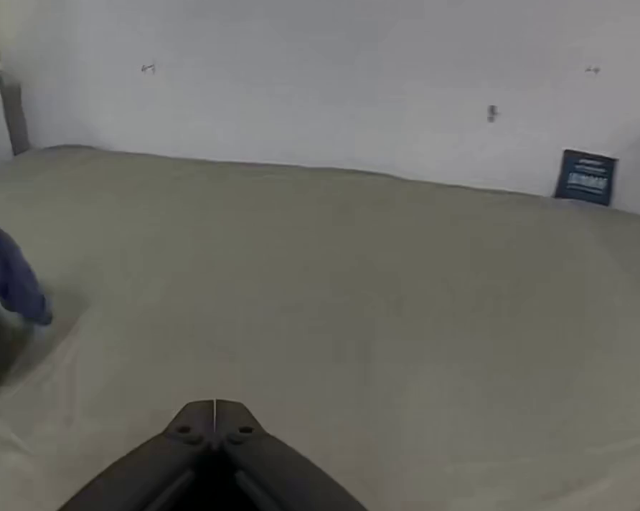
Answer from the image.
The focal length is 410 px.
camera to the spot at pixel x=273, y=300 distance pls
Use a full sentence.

The spot at pixel x=273, y=300 lies at roughly 55.4 centimetres from the camera.

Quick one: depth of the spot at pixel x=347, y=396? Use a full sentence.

From the viewpoint of this photo, the spot at pixel x=347, y=396 is 42.4 centimetres away.

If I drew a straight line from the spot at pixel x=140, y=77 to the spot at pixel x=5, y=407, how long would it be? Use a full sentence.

distance from the spot at pixel x=140, y=77 to the spot at pixel x=5, y=407 is roughly 105.7 centimetres

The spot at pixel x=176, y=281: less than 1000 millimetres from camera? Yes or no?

yes

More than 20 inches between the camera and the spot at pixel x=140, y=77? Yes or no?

yes

